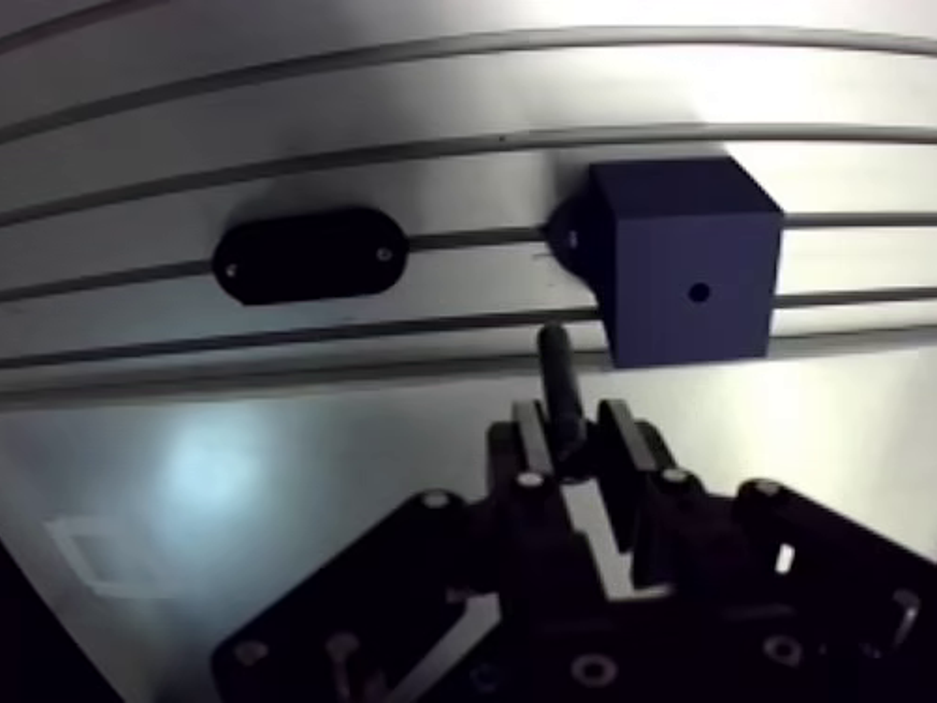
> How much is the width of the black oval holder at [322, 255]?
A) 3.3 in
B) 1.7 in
B
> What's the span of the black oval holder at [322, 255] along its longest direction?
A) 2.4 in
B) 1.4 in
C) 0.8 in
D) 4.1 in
D
